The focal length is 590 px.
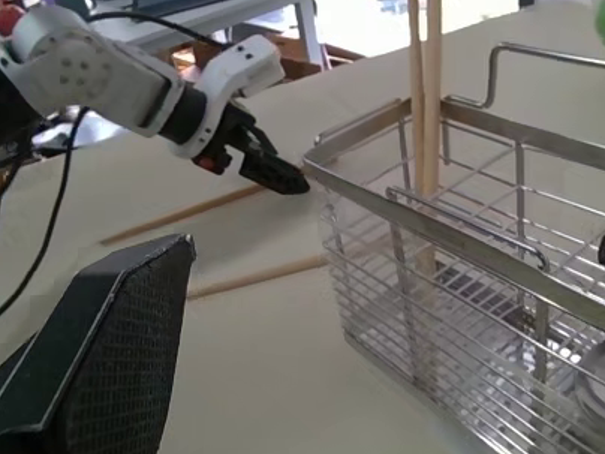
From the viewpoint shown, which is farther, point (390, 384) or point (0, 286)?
point (0, 286)

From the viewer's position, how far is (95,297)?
7.2cm

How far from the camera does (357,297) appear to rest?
34.7cm

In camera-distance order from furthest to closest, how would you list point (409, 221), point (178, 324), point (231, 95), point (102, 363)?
point (231, 95) > point (409, 221) > point (178, 324) > point (102, 363)

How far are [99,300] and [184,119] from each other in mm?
396

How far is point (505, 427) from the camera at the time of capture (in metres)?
0.29

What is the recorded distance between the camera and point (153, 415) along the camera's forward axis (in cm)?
8.0

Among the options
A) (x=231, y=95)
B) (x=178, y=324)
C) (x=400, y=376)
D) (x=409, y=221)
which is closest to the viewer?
(x=178, y=324)

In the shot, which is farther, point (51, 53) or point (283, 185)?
point (283, 185)

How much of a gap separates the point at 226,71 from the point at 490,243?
321mm

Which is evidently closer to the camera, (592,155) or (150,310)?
(150,310)

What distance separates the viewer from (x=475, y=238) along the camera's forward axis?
21.4 cm

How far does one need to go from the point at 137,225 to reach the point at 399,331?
0.31 meters

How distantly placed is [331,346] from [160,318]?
30.2 cm

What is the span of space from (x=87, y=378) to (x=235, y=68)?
0.43 m

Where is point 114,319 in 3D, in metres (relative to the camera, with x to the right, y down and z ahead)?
(-0.022, 0.011, 0.071)

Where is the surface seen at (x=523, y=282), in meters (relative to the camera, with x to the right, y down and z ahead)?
(0.077, 0.019, 0.203)

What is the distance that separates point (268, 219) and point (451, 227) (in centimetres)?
30.2

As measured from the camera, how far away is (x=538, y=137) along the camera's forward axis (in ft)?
0.91

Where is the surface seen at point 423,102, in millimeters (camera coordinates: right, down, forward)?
(64, -66, 311)

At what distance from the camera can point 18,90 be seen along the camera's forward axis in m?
0.38

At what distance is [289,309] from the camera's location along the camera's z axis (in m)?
0.41

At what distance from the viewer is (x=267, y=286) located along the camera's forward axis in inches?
17.24
